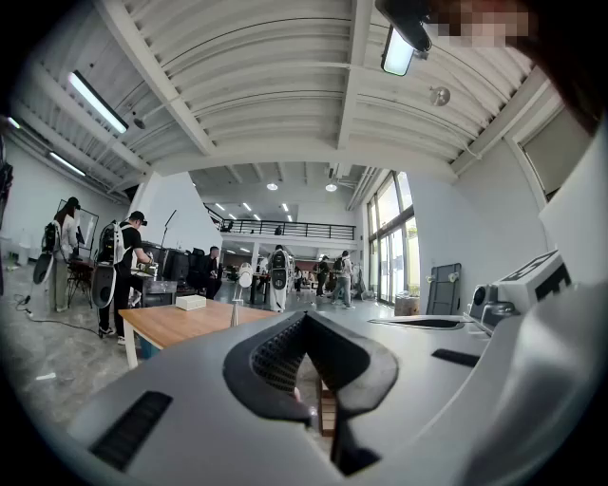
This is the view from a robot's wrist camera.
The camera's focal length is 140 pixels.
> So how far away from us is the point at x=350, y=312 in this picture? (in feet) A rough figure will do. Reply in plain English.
The depth is 11 feet.
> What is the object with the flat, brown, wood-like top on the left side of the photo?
It is a table.
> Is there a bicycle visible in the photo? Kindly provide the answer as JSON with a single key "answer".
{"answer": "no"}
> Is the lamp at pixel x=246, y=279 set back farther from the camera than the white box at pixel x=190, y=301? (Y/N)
N
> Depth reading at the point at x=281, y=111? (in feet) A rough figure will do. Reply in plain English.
4 feet or so.
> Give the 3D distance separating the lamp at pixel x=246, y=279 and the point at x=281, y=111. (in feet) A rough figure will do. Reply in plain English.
They're about 6 feet apart.
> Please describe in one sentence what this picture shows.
The picture is a fisheye view of a spacious indoor workspace with a white beamed ceiling, where several people, some of them wearing backpack-like equipment, stand about beyond a gripper in the foreground.
